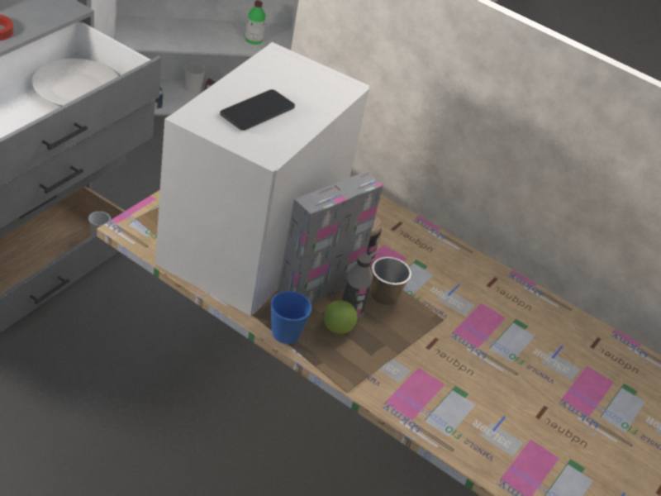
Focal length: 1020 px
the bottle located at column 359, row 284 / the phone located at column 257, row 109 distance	0.43 metres.
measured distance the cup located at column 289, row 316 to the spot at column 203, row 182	0.36 metres.
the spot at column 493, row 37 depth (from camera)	2.33 metres.
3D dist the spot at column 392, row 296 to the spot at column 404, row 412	0.30 metres.
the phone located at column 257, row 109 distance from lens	2.11 metres.
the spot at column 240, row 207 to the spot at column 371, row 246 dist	0.42 metres.
